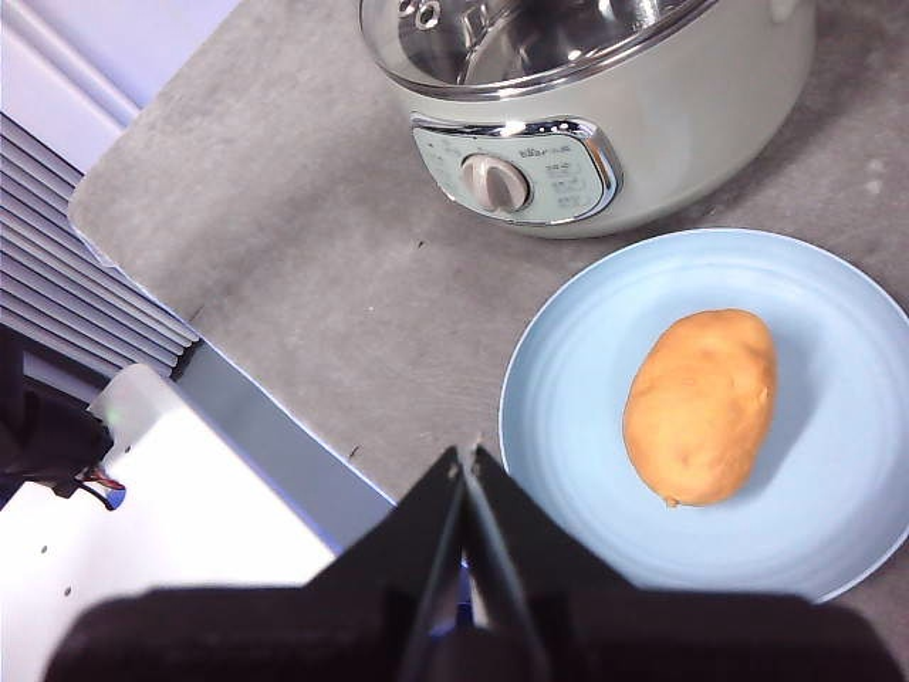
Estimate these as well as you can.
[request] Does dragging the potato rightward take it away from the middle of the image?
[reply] yes
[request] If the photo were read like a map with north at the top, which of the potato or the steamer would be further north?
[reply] the steamer
